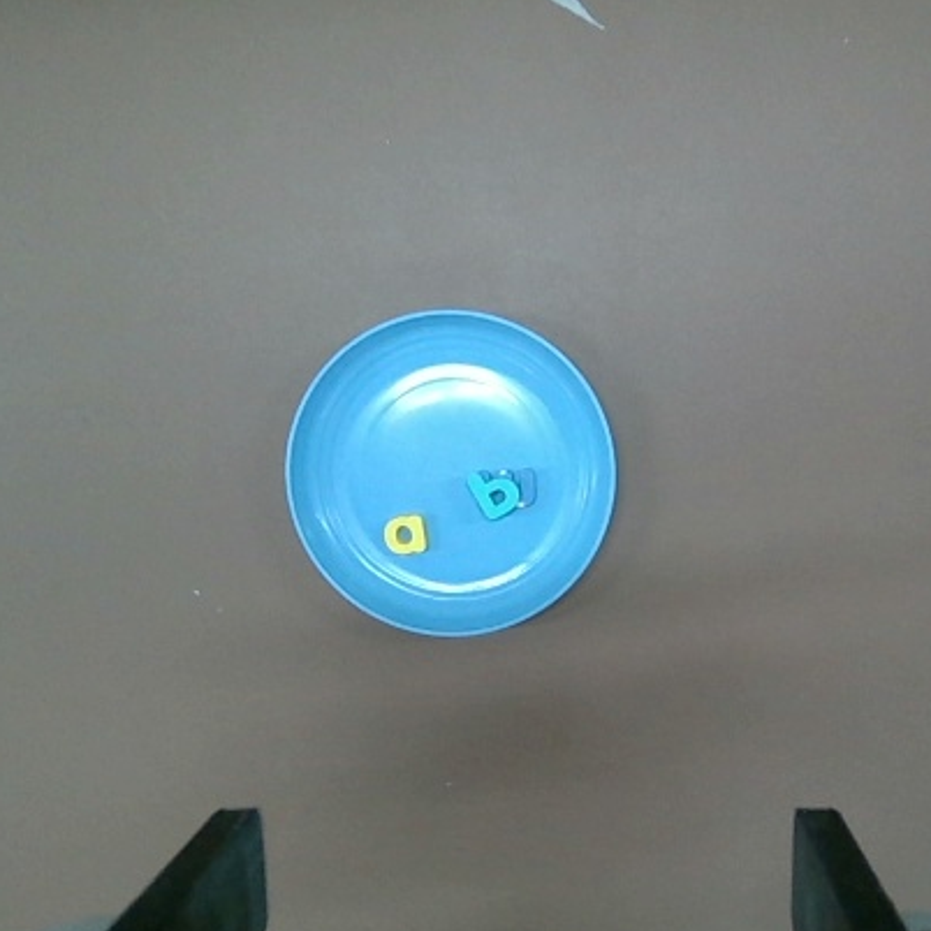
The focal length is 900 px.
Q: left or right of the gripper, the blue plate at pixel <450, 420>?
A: Left.
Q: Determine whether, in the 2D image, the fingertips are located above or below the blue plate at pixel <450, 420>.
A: Below.
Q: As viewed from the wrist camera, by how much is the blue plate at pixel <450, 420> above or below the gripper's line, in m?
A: Up: 0.070 metres.
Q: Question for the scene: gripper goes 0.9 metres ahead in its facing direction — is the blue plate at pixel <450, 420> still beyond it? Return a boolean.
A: False
